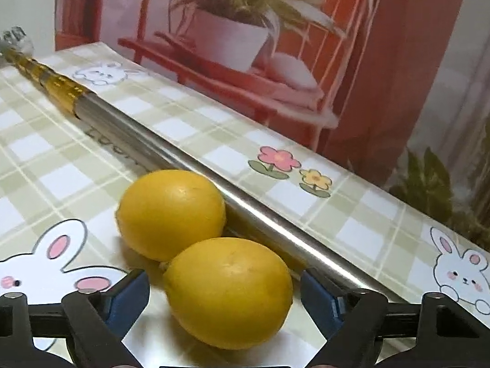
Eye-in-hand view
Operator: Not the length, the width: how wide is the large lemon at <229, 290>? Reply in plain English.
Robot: I'd put it at 5.8 centimetres.
